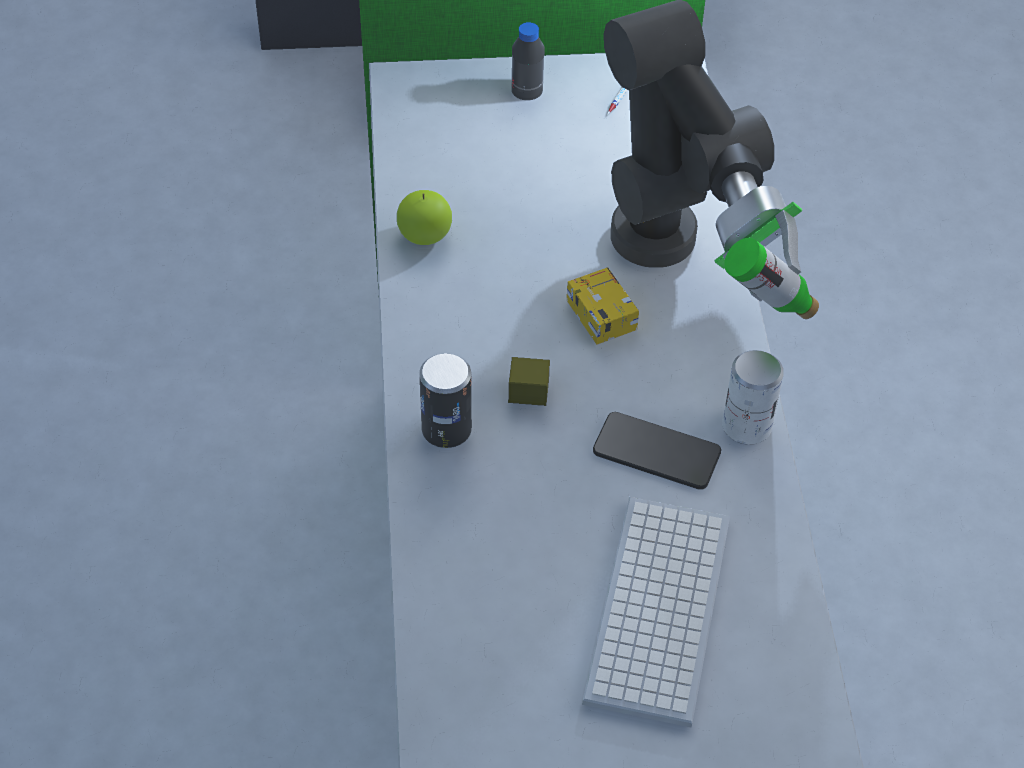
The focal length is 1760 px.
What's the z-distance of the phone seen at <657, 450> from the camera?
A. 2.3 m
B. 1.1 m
A. 2.3 m
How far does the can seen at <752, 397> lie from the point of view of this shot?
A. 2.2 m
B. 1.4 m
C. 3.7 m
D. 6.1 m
A. 2.2 m
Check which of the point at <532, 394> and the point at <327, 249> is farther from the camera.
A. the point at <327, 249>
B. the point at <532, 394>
A. the point at <327, 249>
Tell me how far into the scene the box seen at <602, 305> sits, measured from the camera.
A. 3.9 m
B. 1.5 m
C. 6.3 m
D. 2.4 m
D. 2.4 m
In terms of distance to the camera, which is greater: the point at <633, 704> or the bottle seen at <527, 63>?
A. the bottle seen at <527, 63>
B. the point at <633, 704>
A. the bottle seen at <527, 63>
